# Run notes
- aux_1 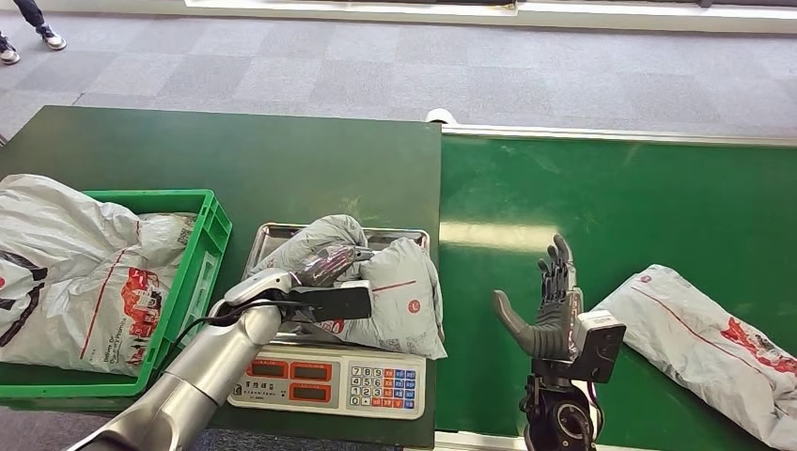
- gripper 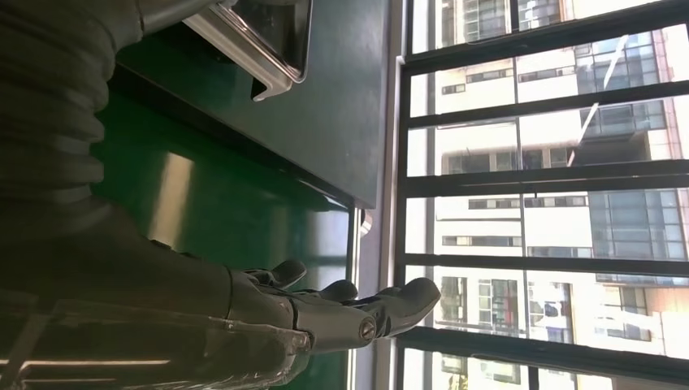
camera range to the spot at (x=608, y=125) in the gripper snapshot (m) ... 1.52
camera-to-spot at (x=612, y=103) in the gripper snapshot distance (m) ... 1.52
